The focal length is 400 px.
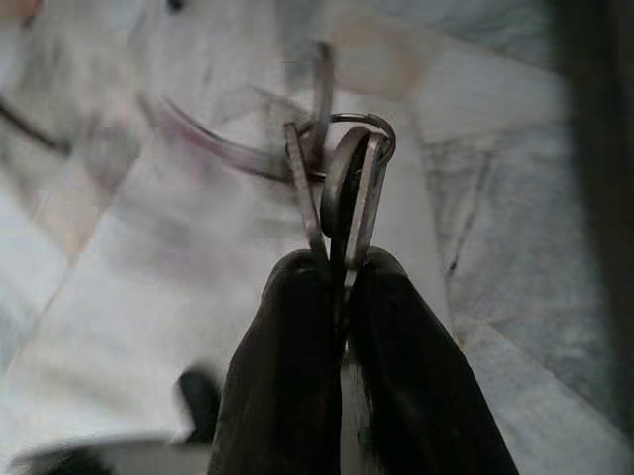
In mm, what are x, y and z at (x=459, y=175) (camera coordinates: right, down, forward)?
(219, -89, 614)

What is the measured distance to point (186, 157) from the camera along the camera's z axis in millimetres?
684

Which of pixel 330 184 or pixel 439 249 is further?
pixel 439 249

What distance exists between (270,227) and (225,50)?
1.023 ft

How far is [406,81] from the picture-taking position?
2.078 ft

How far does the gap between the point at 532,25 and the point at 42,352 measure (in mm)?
1083

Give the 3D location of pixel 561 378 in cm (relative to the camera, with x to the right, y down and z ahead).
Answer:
(36.4, 21.7, 59.1)

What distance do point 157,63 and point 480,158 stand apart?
584mm

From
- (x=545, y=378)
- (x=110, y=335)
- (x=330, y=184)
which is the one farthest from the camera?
(x=110, y=335)

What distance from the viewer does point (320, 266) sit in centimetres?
7.6

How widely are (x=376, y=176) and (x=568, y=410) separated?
2.228 feet

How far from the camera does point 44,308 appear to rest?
0.73m

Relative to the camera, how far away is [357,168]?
83 mm

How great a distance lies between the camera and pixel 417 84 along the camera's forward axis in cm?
63.3

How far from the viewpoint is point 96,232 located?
71.4 centimetres

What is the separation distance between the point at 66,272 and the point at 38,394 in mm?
235

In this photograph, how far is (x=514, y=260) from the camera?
0.60 meters

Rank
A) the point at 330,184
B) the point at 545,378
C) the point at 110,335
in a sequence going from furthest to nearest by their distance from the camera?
1. the point at 110,335
2. the point at 545,378
3. the point at 330,184

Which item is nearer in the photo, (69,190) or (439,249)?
(439,249)

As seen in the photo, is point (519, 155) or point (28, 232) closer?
point (519, 155)

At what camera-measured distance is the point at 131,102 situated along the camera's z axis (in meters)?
0.72

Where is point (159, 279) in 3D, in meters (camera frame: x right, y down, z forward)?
(-0.272, 0.080, 0.689)

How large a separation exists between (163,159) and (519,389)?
0.69m
